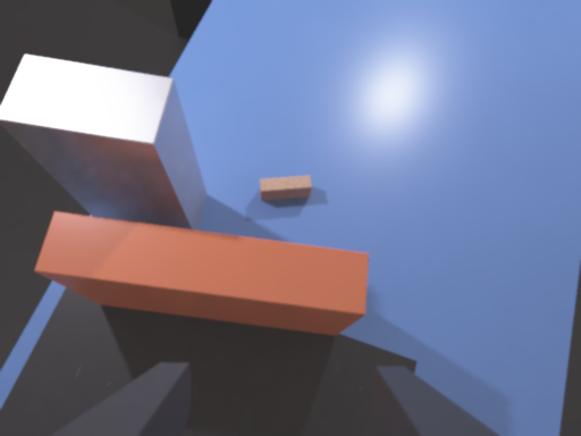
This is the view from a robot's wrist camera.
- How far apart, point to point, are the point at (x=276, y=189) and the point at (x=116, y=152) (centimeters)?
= 19.8
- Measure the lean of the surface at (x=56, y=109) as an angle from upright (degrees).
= 90
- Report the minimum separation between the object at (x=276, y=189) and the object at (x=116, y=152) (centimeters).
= 5.9
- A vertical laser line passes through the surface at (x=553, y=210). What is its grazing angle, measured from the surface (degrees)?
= 90
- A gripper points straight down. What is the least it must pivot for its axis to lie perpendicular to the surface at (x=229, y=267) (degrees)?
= 0
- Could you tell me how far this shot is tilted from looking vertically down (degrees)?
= 21
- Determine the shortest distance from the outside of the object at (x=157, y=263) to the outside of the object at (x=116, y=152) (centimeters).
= 3.5
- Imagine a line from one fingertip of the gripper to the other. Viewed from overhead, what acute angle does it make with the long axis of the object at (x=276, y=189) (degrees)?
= 7
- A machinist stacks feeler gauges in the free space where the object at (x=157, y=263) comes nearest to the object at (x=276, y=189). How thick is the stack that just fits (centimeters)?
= 8.9
